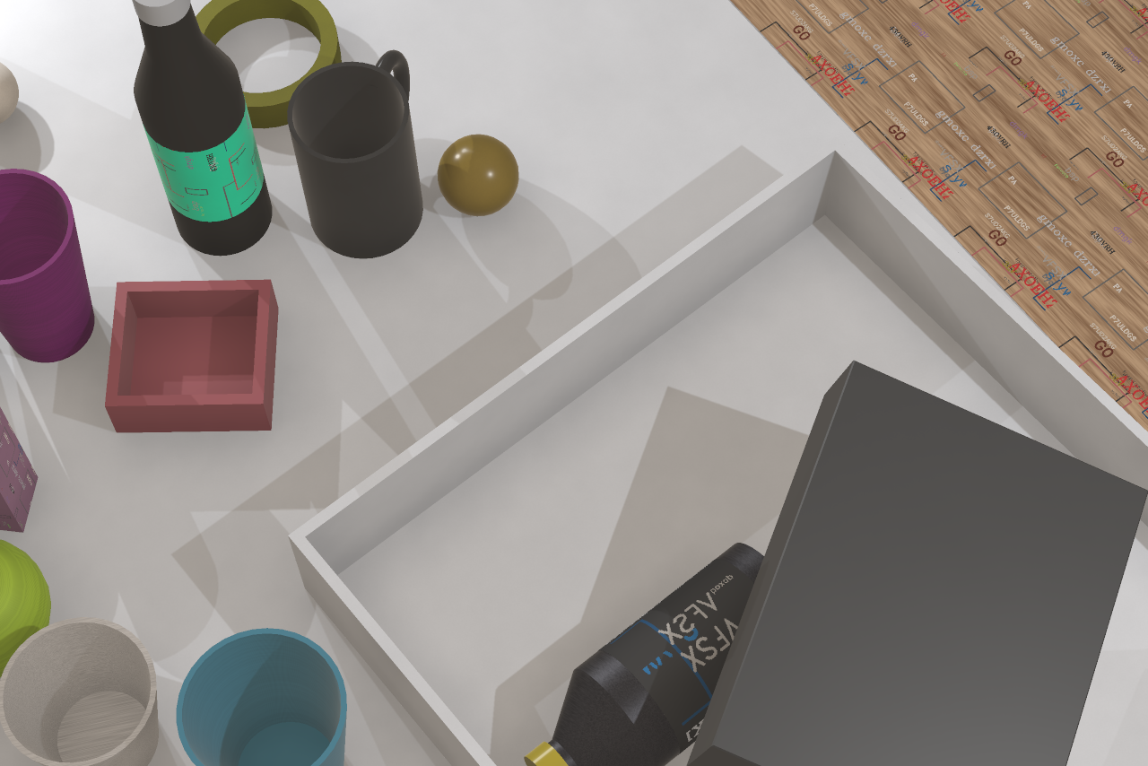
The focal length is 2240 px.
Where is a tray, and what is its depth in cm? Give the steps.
Location: (193, 356)
Opposite edges: (109, 357), (275, 354)
Size in the image = √((275 - 109)² + (357 - 354)²) = 166 px
True size ≈ 9.6 cm
Depth = focal length × true size / size in the image = 2240 × 9.6 / 166 = 129.5 cm
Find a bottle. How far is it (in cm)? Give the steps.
Location: (199, 132)
Opposite edges: (147, 136), (247, 110)
Size in the image = √((247 - 147)² + (136 - 110)²) = 103 px
True size ≈ 5.8 cm
Depth = focal length × true size / size in the image = 2240 × 5.8 / 103 = 126.1 cm
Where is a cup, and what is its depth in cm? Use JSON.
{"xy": [52, 292], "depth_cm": 127.2}
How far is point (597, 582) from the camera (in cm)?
127.3
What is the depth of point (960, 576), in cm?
115.6
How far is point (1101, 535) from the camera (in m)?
1.179
